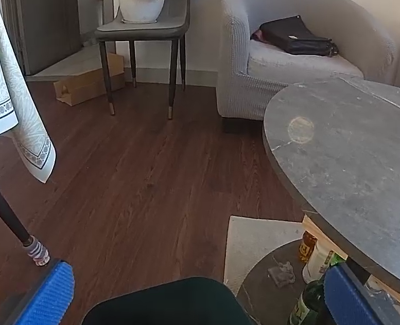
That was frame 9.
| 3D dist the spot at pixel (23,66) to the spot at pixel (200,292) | 2294 millimetres |
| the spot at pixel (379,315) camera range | 75 millimetres |
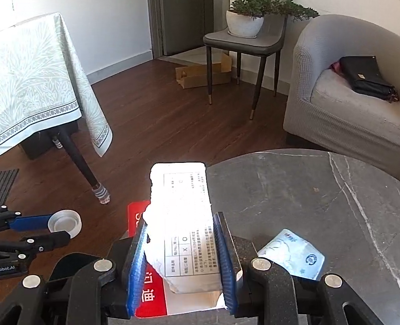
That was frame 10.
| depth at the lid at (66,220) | 240 millimetres |
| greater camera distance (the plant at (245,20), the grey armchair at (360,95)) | the plant |
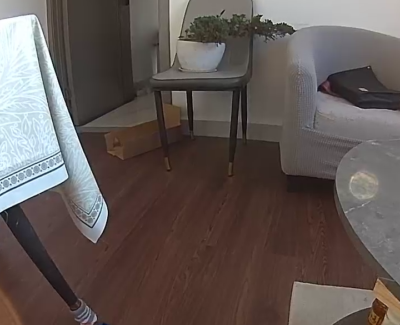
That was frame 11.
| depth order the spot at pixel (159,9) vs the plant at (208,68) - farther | the spot at pixel (159,9) |
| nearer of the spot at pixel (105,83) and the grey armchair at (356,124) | the grey armchair at (356,124) |
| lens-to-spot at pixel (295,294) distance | 835 millimetres |
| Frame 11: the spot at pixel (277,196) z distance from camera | 1325 millimetres |
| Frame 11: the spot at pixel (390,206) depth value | 276 millimetres |
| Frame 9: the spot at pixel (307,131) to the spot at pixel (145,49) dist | 1657 millimetres |
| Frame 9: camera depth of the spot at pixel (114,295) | 704 millimetres |
